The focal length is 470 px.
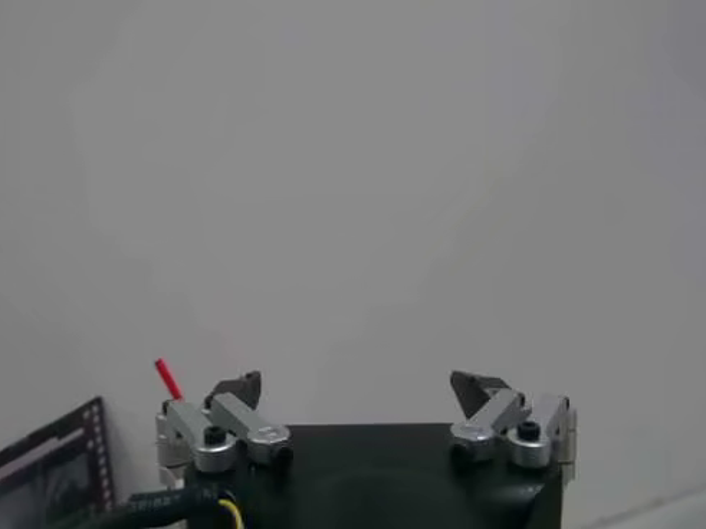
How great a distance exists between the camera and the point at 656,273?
58.4 cm

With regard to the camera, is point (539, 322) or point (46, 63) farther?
point (46, 63)

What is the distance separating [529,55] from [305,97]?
301 millimetres

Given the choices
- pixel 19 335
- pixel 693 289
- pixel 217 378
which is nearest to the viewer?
pixel 693 289

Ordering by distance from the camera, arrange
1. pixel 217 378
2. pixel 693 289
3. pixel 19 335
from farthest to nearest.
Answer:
pixel 19 335
pixel 217 378
pixel 693 289

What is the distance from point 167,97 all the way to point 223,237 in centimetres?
23.4

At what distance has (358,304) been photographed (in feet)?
2.16

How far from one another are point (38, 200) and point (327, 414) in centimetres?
58.6

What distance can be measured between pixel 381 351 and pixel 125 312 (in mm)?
410

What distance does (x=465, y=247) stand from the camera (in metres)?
0.63

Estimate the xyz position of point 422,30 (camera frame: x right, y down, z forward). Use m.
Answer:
(0.092, -0.313, 0.637)

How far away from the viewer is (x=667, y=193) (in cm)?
58.1

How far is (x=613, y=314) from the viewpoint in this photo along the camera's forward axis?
1.945ft

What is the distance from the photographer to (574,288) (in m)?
0.60

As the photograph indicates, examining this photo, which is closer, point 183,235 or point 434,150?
point 434,150

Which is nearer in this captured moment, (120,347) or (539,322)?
(539,322)

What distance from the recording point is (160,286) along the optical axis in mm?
720

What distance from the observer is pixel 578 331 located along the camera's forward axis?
60.1 centimetres

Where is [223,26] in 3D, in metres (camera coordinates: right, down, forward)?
(-0.192, -0.351, 0.689)

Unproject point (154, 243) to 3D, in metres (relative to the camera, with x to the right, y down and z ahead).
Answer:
(-0.309, -0.032, 0.721)

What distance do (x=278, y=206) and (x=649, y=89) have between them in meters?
0.49

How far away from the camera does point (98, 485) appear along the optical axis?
27.10 inches

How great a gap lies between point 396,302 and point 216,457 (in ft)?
1.67
